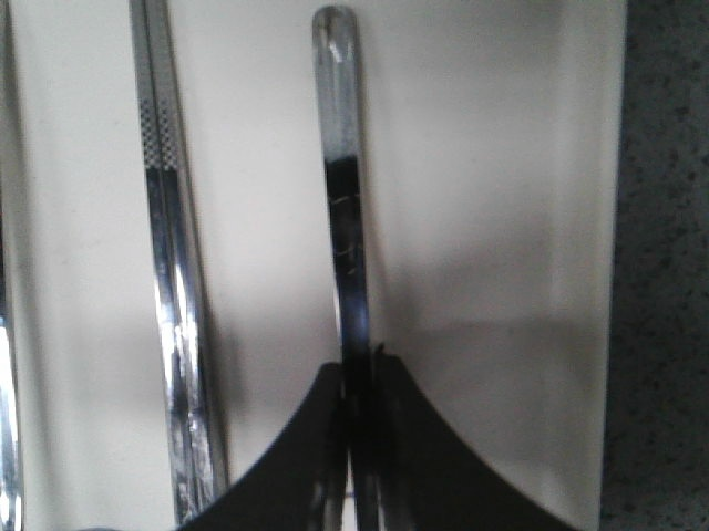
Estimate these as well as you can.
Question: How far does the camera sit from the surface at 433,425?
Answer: roughly 0.085 m

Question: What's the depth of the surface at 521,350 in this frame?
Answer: roughly 0.123 m

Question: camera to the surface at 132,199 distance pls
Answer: roughly 0.128 m

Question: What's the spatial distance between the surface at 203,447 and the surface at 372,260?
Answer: roughly 0.061 m

